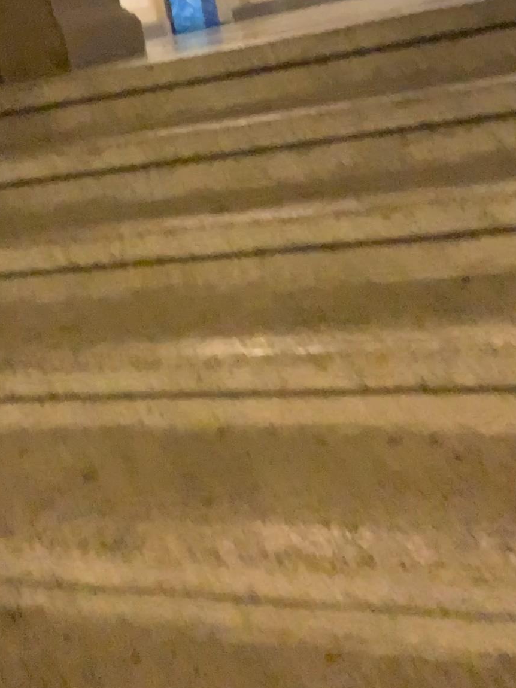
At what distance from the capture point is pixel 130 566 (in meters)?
1.48

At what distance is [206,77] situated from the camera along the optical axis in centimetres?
251

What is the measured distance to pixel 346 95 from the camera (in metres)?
2.22

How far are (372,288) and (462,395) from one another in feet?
1.09

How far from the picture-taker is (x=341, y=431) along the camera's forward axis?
1.62 metres

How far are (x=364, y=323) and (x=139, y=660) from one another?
64 cm

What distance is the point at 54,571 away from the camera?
153 cm

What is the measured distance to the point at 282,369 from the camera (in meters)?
1.62

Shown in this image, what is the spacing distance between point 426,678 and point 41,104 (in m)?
1.99

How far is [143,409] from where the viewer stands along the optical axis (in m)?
1.76

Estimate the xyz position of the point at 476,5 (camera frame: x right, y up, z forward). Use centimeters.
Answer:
(53, 82, 229)

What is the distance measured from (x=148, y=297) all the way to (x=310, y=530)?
70 cm

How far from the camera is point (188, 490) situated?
60.1 inches

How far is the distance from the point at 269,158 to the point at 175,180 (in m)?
0.24

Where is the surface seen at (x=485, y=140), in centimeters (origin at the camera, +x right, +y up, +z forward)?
(46, 41, 194)

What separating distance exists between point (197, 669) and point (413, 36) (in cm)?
158

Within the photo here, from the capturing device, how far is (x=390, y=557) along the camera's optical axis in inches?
52.1

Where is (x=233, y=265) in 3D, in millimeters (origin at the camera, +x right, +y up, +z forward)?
(-49, 158, 1933)
